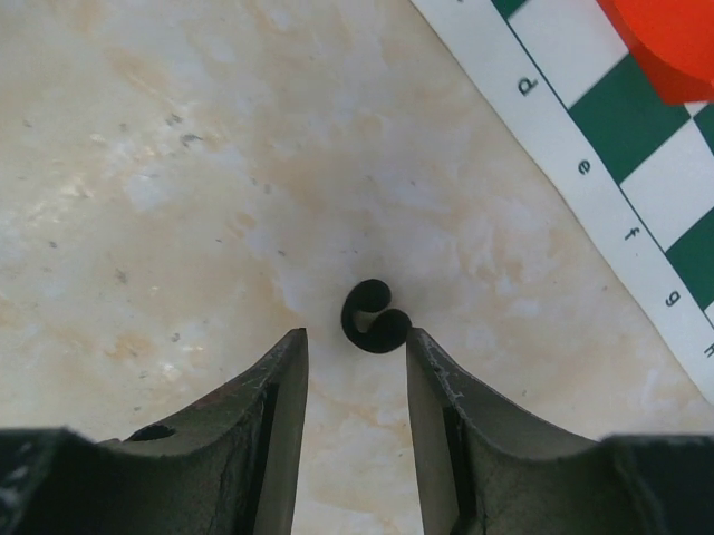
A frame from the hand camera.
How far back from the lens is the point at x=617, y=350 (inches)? 7.9 inches.
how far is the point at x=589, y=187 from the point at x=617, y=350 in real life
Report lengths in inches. 2.9 inches.
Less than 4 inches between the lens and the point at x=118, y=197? No.
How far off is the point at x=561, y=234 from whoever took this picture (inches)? 7.1 inches.
